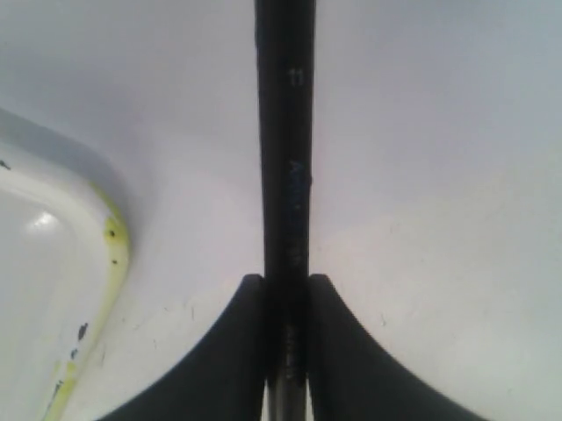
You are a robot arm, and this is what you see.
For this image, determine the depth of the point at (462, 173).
Its depth is about 14.9 centimeters.

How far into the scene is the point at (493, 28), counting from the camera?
Looks like 13.3 centimeters.

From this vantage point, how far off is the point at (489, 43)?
The camera is 13.4 centimeters from the point at (489, 43).

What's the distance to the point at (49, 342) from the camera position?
It's 15.3 centimeters away.

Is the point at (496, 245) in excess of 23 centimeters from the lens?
no

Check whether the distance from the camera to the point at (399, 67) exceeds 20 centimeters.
no

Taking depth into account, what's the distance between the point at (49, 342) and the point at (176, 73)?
I'd say 10.4 centimeters.

